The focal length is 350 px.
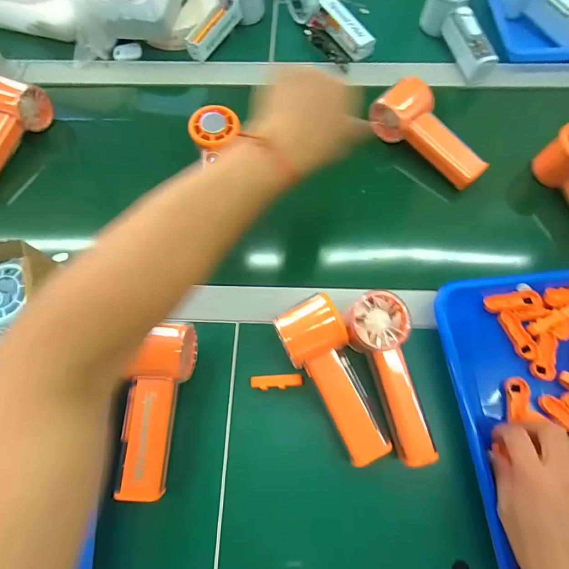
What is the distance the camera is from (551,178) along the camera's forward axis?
0.405 metres

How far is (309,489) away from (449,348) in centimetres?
20.6

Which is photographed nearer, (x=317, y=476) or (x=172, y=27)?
(x=317, y=476)

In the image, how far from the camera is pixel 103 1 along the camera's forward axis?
1.371ft

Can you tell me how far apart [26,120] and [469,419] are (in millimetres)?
608

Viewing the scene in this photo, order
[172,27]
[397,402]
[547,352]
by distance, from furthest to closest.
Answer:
[172,27], [547,352], [397,402]

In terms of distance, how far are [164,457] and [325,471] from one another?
168 mm

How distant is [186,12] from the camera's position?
489 mm

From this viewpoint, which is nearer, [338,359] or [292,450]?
[338,359]

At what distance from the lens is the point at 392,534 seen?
1.123 feet

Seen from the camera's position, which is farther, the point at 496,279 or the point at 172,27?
the point at 172,27

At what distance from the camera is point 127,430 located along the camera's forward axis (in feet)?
1.039

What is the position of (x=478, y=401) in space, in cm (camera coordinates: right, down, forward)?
(19.3, 11.5, 34.0)

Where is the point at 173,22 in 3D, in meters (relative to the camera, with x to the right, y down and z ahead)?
(-0.155, -0.368, 0.481)

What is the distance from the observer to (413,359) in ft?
1.233

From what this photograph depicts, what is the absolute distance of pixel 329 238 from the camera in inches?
36.77

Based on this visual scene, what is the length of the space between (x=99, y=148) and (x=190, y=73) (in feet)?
0.620

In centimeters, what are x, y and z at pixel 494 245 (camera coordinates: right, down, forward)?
(44.9, -8.4, 72.4)

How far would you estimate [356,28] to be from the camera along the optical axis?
469 millimetres

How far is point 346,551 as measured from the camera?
0.344m

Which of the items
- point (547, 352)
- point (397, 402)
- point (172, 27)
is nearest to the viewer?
point (397, 402)

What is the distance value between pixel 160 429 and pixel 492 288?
36.4cm

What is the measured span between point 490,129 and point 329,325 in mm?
586
